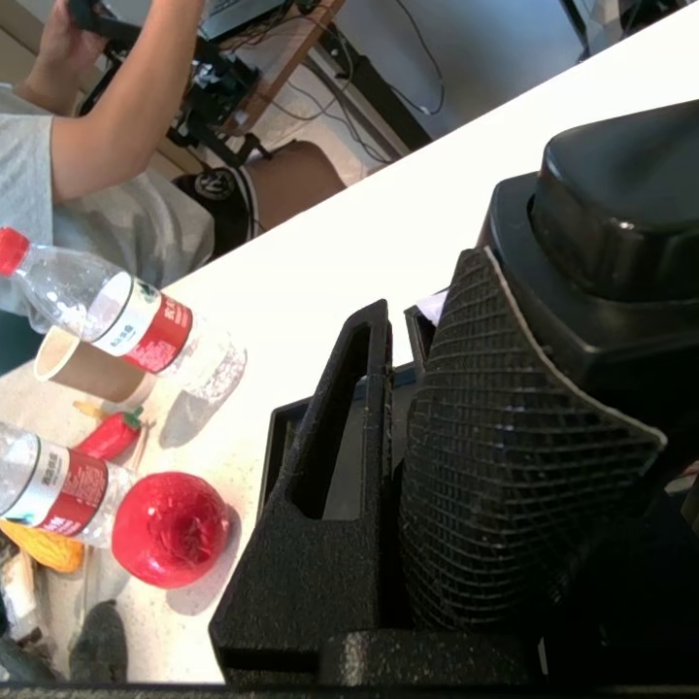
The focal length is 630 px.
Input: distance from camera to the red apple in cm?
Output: About 42.2 cm.
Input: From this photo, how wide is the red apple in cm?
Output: About 7.9 cm.
